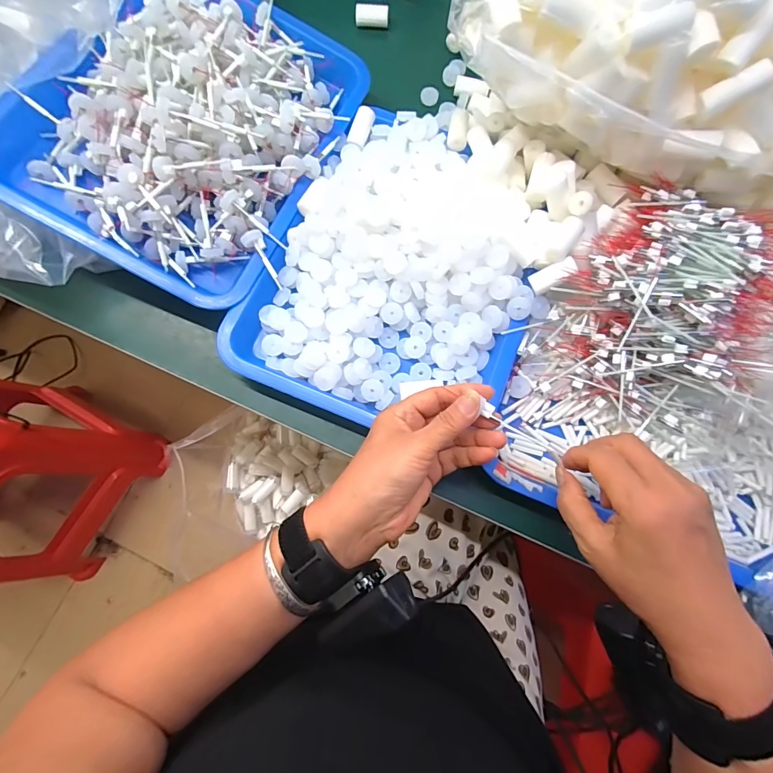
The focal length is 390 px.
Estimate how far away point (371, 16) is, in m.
0.482
